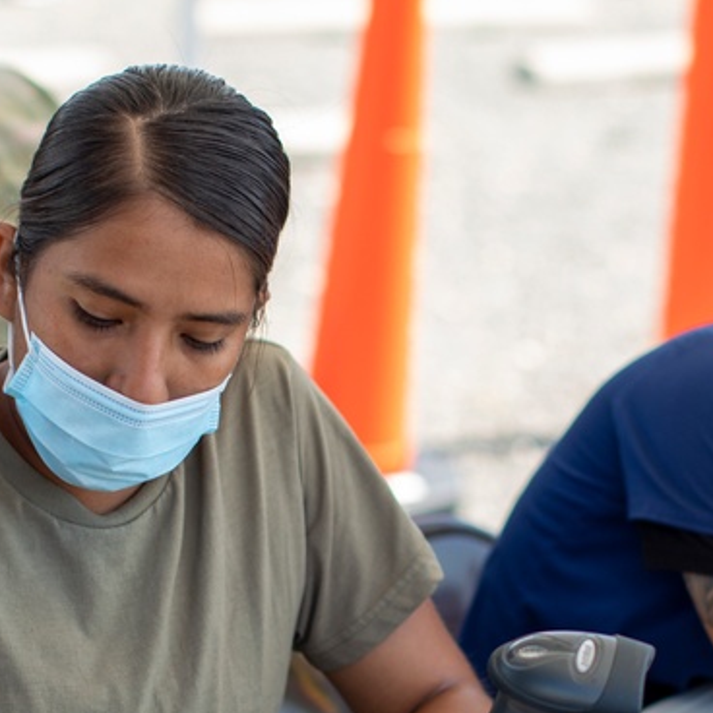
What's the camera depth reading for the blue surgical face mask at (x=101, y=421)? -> approx. 1.72 m
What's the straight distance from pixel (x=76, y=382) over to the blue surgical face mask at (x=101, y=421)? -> approx. 0.03 m
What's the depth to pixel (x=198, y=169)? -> approx. 1.73 m
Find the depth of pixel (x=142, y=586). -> approx. 1.81 m
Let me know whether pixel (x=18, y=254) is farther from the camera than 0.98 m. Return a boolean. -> true
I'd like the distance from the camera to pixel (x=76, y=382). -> approx. 1.72 m
